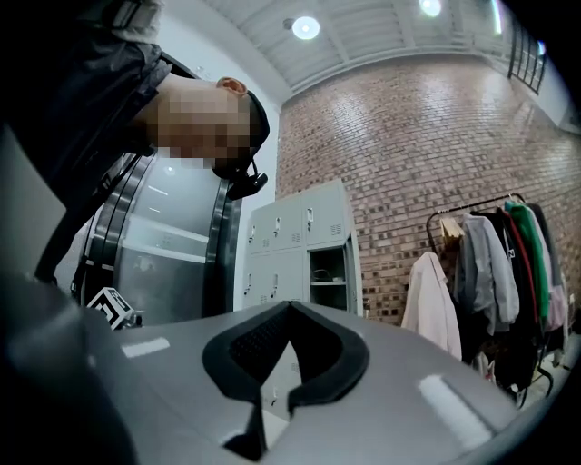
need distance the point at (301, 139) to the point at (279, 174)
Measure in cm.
70.8 centimetres.
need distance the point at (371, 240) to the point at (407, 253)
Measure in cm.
30.9 centimetres.
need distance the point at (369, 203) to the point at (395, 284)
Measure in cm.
72.6 centimetres.
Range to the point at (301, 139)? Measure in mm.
1930 millimetres.
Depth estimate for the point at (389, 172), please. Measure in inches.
43.2 inches.
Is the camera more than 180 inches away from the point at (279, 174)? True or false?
False.
